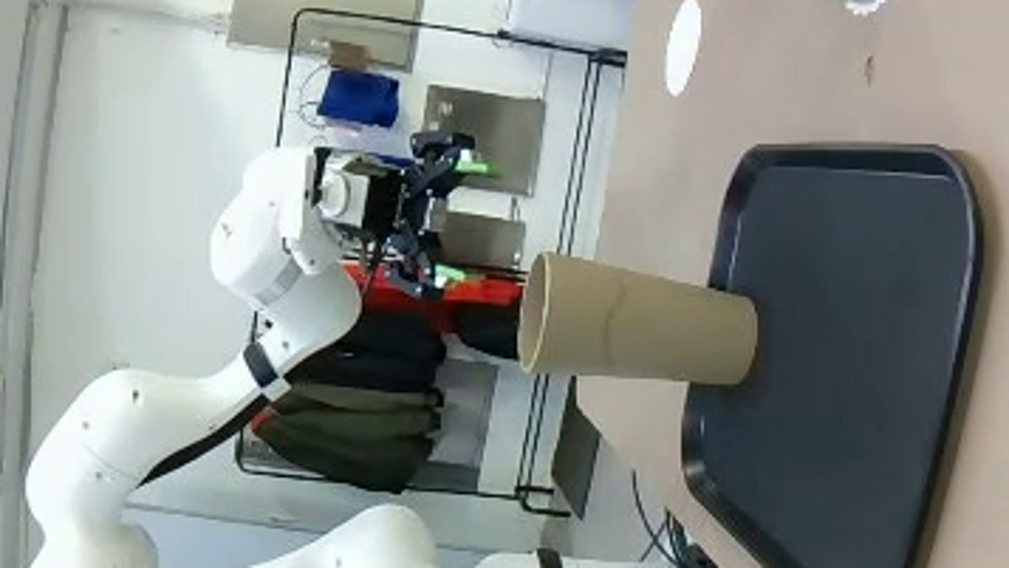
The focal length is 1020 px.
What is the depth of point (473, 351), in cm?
428.2
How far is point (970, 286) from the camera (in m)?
0.429
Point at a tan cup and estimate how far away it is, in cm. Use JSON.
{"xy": [589, 320], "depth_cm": 66.8}
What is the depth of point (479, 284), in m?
4.195
